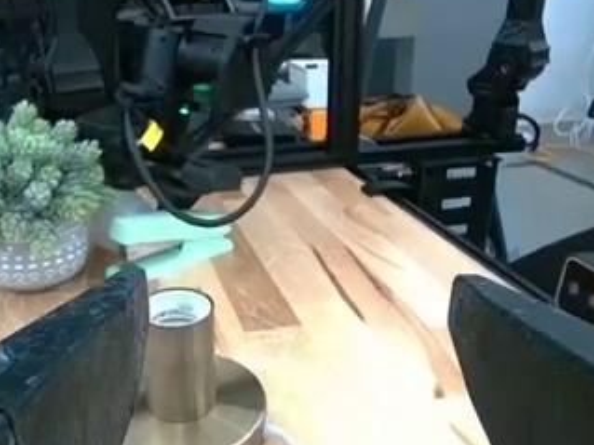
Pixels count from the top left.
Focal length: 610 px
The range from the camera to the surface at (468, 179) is eight hundred forty millimetres.
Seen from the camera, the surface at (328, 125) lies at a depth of seven hundred seventy millimetres.
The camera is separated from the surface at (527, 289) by four hundred ninety millimetres.
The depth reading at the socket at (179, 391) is two hundred ninety-five millimetres.
